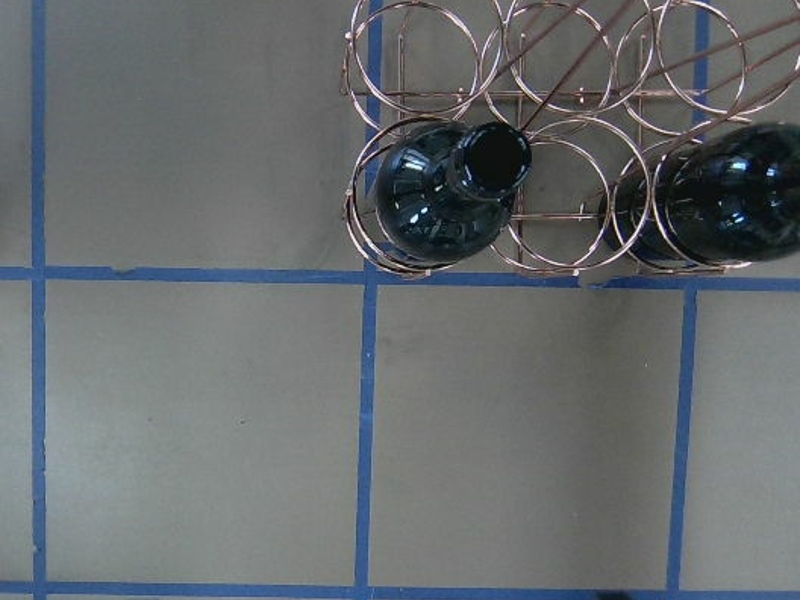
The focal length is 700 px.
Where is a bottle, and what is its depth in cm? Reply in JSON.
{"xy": [447, 181], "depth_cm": 29.0}
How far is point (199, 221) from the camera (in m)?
0.51
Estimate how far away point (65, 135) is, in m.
0.51
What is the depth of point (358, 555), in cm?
53.4
